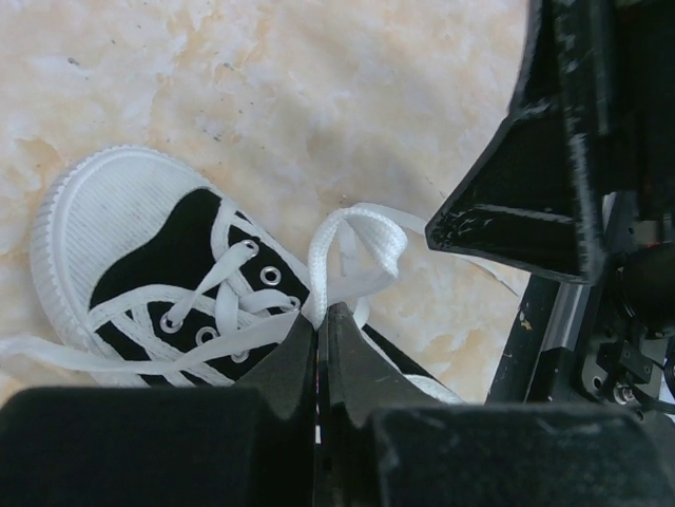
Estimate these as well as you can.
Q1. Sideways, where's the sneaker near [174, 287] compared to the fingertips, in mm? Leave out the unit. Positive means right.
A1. -60

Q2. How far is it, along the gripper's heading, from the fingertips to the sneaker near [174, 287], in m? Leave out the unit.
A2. 0.024

